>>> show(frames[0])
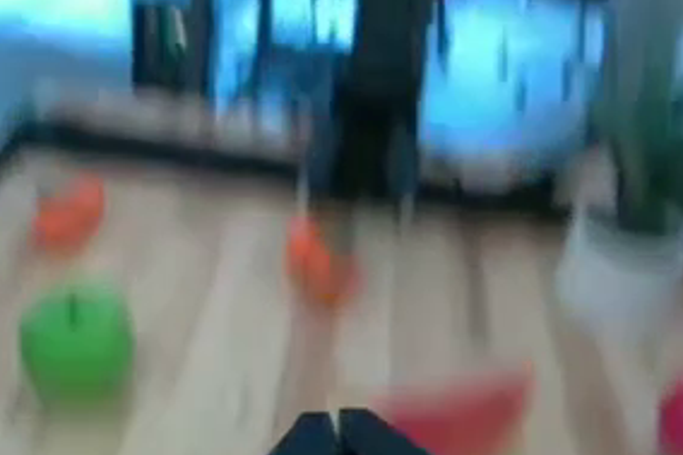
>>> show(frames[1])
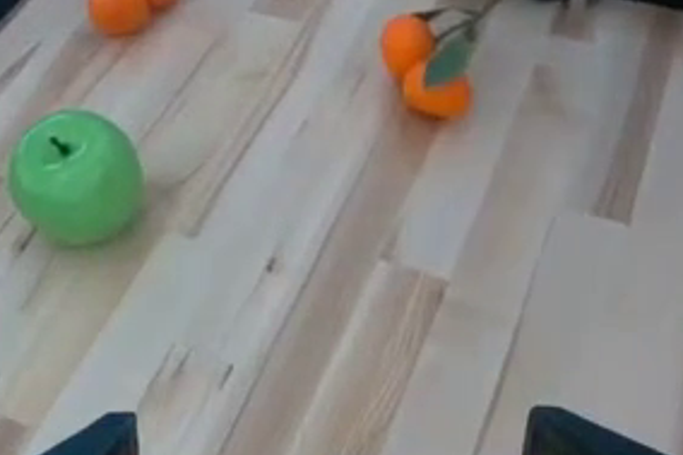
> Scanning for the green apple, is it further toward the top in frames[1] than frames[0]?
Yes
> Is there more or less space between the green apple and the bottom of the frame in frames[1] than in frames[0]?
More
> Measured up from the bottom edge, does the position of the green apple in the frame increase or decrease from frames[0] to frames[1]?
Increase
